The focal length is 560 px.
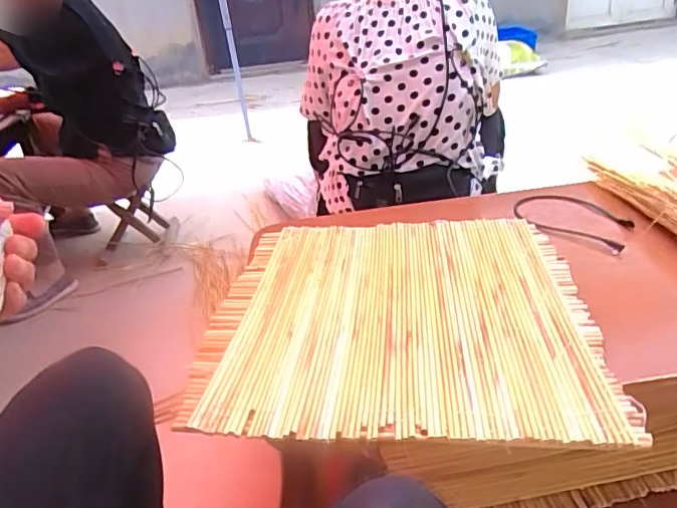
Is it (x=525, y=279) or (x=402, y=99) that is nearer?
(x=525, y=279)

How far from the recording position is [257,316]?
758 mm

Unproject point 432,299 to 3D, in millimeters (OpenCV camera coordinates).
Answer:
(126, 61, 754)

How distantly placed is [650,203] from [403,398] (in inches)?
24.58

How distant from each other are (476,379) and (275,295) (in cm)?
32.4

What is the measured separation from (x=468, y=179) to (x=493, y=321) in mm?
653

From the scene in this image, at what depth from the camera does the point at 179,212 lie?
220.8 cm

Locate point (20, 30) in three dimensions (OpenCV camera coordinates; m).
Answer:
(-0.982, -0.690, 1.732)

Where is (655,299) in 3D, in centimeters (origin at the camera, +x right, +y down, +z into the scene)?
(44.4, 6.4, 78.6)

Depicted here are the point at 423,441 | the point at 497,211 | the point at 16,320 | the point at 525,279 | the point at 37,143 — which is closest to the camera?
the point at 423,441

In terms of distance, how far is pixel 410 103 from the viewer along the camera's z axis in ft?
3.993

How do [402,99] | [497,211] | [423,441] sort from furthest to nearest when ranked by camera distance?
[402,99] → [497,211] → [423,441]

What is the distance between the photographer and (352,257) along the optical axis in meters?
0.892

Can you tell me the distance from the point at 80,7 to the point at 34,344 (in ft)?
3.095

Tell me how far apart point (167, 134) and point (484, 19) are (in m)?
1.017

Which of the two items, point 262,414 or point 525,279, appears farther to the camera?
point 525,279

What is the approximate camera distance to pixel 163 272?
1.792 meters

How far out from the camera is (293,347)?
0.684 metres

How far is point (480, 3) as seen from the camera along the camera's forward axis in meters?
1.234

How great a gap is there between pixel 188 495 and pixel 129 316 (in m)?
0.663

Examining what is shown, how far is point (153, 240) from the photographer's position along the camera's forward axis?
1.952 meters

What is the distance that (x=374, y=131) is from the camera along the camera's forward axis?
4.015 ft

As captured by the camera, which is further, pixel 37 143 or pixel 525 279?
pixel 37 143
